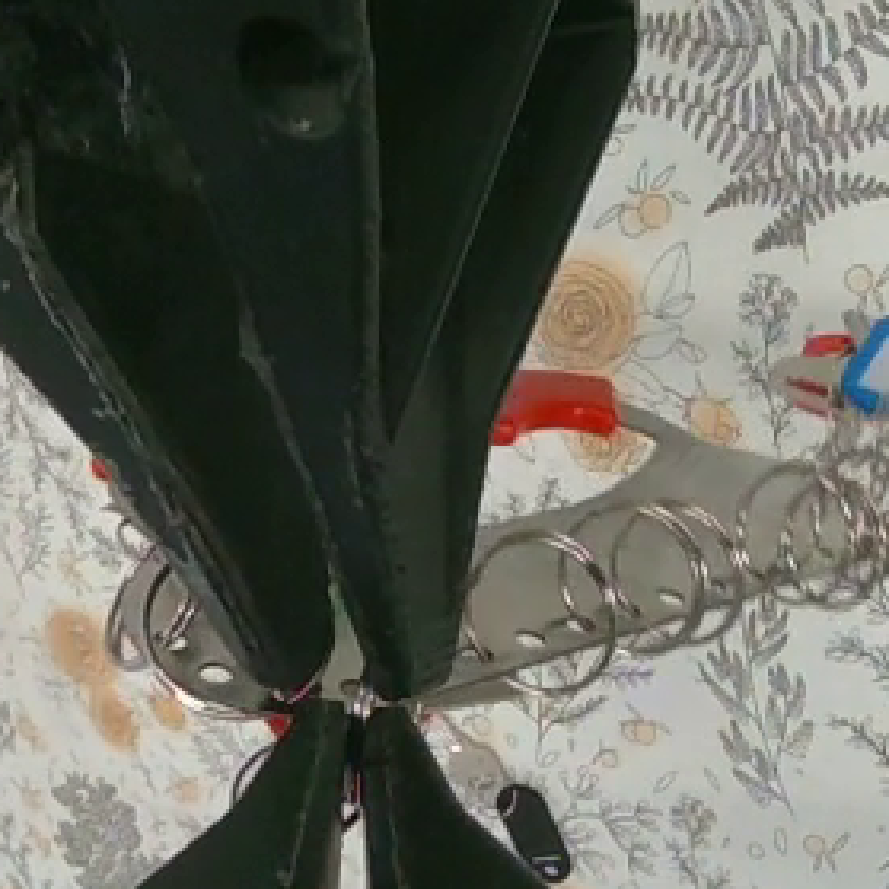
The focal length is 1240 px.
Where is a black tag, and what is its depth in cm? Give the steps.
Pixel: (527, 817)
Opposite edges: (510, 785), (557, 879)
Span in the image = √((557 − 510)² + (879 − 785)²) = 105 px
Actual span ≈ 4.6 cm
Distance from the camera = focal length × actual span ÷ span in the image = 1240 × 4.6 ÷ 105 = 54.3 cm
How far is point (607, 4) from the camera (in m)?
0.126
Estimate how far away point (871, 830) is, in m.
0.442
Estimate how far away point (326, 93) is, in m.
0.084
